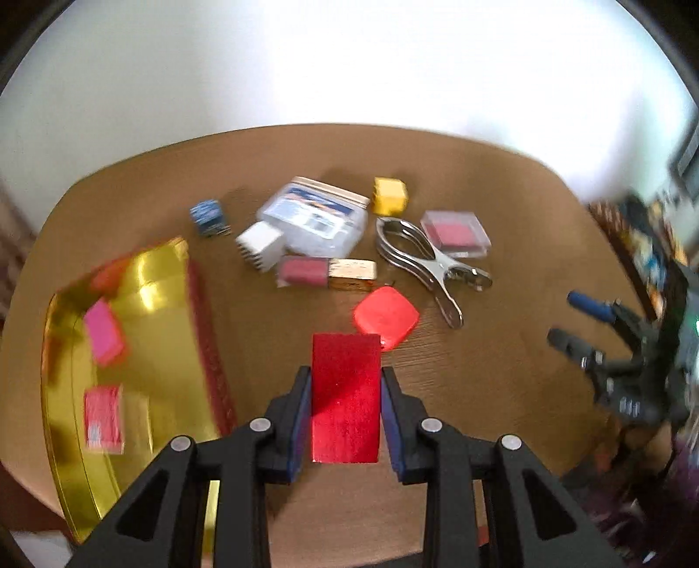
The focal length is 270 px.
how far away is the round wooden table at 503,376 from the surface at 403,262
15.9 centimetres
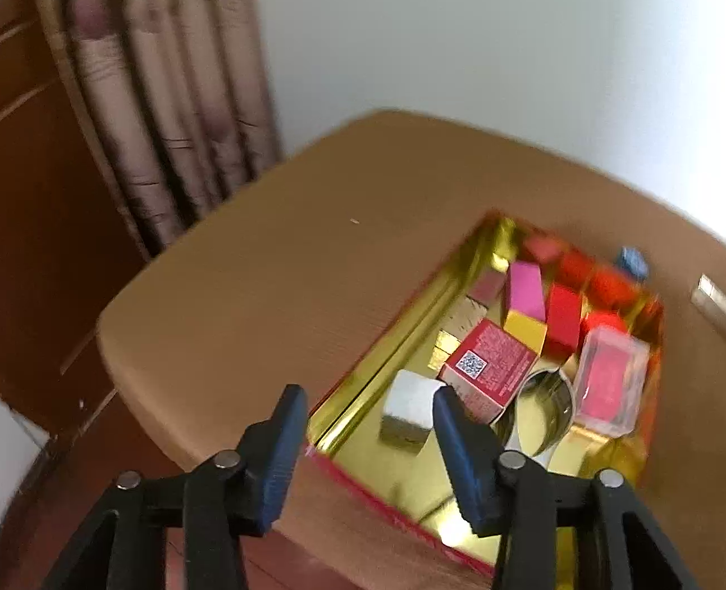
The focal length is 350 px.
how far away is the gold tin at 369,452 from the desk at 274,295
15.1 centimetres
